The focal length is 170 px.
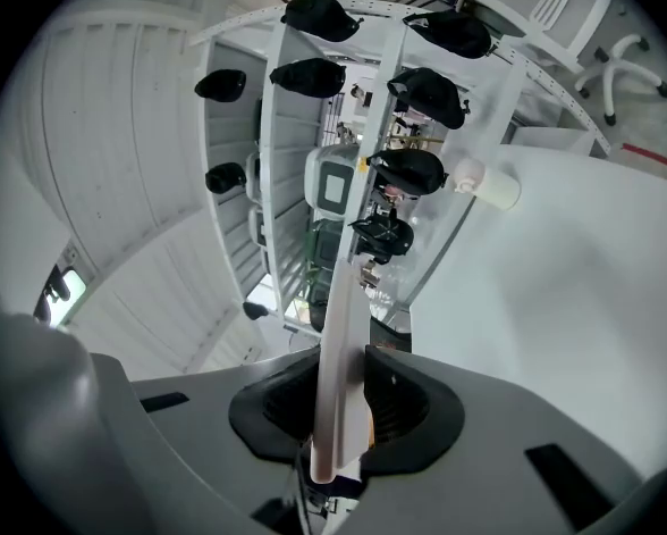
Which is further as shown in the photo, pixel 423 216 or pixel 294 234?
pixel 294 234

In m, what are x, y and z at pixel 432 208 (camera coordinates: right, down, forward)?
(0.495, -0.299, 0.758)

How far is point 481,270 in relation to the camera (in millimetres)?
300

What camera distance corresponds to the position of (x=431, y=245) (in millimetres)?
664

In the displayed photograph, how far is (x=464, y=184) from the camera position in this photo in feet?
0.82

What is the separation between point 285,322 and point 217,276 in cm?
166.9

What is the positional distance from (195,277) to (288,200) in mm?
1947

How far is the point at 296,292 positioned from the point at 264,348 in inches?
131.27

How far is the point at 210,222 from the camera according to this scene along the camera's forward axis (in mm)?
1818

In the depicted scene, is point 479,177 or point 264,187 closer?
point 479,177

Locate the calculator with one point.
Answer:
[344, 304]

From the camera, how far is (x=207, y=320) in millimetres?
2400

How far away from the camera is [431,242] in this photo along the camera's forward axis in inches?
26.45

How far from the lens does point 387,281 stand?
4.284 feet

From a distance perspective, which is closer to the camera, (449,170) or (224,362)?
(449,170)

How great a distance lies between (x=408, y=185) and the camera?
487mm

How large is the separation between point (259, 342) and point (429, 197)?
4632 mm

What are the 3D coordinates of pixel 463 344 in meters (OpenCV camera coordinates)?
(0.269, 0.164, 0.286)
